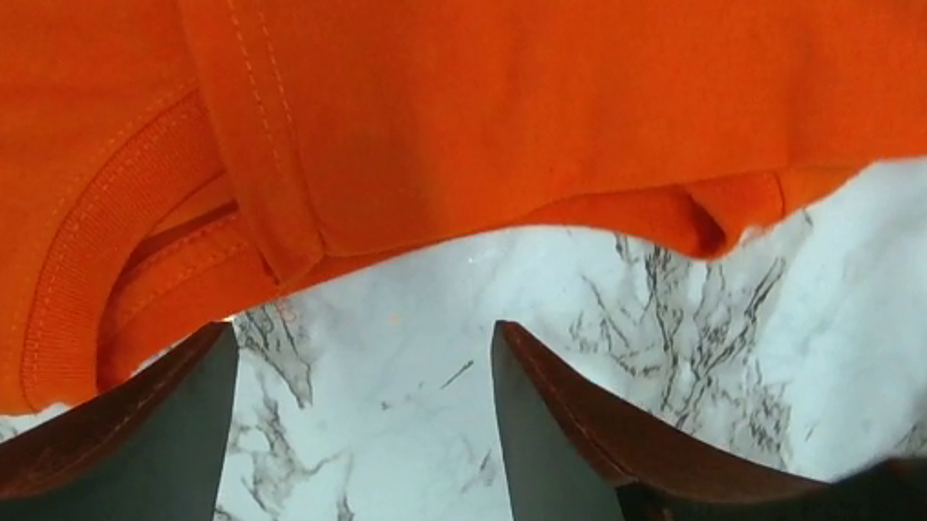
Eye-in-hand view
### What forward advance puts the fingertips level with the collar at (77, 282) (millimeters)? Roughly is fine. Leave out the unit.
31

### Relative to my gripper, is the collar at (77, 282) on the left or the right?
left

